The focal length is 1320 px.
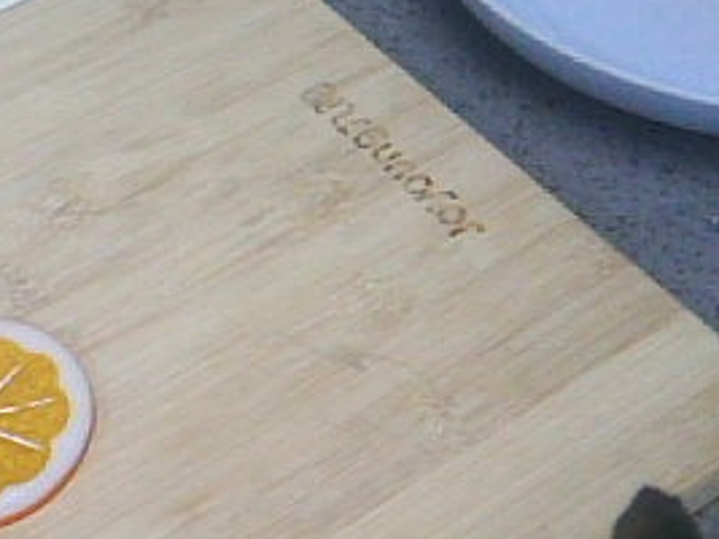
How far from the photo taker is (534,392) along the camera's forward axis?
0.310m

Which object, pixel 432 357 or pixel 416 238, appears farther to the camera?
pixel 416 238

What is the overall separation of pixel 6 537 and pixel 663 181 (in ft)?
0.662

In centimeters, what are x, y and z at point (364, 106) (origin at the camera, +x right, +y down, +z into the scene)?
(0.1, -4.5, 37.2)

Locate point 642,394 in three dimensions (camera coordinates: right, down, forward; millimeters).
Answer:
(64, 29, 310)

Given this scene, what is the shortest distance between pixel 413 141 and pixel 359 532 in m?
0.120

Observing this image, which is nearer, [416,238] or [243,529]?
[243,529]

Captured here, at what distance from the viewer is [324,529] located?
285 mm

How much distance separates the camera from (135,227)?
342 mm

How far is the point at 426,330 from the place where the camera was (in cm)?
32.1

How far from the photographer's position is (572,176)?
37.6 cm

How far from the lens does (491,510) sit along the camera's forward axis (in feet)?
0.952

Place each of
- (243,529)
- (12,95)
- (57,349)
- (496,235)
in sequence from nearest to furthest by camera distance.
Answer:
(243,529), (57,349), (496,235), (12,95)

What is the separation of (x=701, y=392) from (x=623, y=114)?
109 mm

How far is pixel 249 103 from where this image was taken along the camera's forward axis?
1.223ft

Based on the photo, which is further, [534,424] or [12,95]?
[12,95]

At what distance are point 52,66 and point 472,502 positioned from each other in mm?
183

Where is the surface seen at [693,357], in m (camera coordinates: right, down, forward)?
(0.076, 0.021, 0.316)

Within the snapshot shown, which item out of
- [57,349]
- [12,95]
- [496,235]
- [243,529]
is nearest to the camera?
[243,529]

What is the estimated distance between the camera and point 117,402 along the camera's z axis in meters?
0.305

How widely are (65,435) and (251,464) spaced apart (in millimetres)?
43

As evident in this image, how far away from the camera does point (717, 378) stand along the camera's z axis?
31.2 cm

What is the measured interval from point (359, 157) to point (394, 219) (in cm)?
2.4
